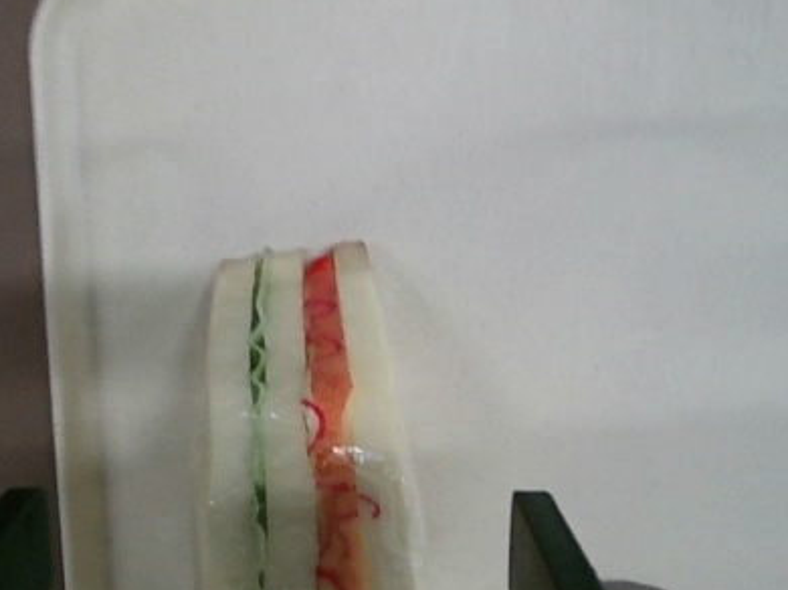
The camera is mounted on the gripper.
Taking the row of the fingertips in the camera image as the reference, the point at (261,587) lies below it.
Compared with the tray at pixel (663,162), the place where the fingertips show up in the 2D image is lower.
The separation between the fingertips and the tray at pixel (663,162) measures 17cm.
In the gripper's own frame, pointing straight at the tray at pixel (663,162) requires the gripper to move up.
